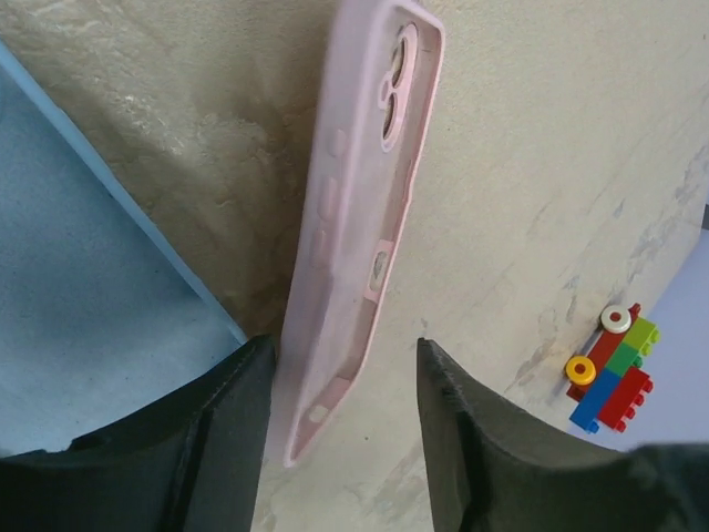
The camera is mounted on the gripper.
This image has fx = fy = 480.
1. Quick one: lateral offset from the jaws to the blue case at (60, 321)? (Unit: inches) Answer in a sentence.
The lateral move that lines the hand up with the blue case at (60, 321) is 3.0 in to the left.
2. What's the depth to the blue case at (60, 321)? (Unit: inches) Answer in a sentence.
Measured from the camera, the blue case at (60, 321) is 5.0 in away.
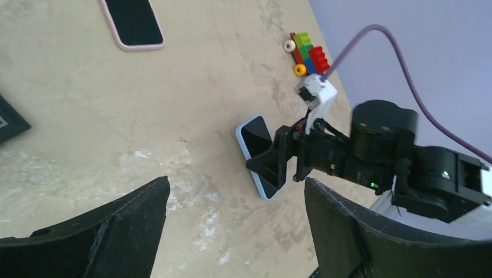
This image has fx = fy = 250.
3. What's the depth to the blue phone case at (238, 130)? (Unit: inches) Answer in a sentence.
Measured from the camera, the blue phone case at (238, 130) is 17.3 in away.
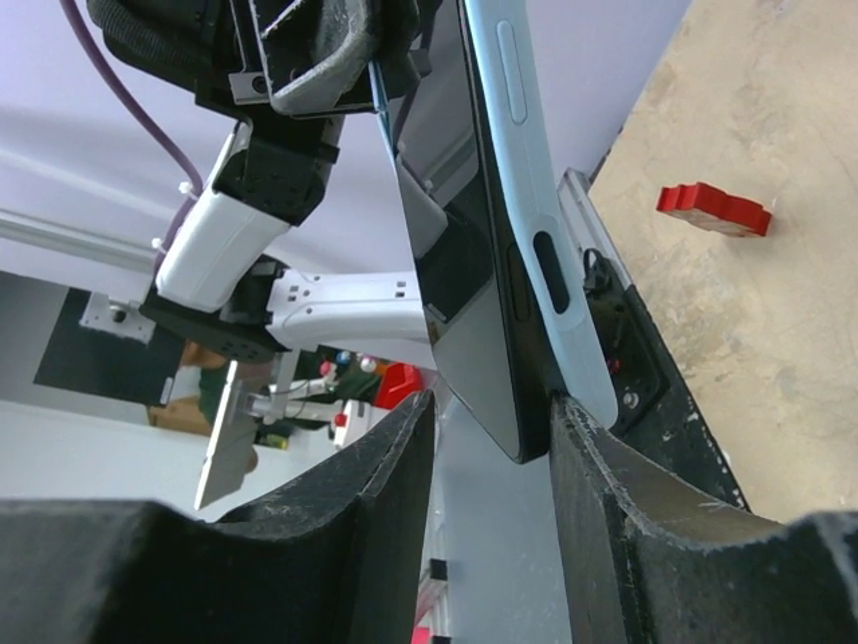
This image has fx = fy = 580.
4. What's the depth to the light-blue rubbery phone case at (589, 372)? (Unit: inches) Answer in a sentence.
Measured from the camera, the light-blue rubbery phone case at (589, 372) is 6.0 in away.
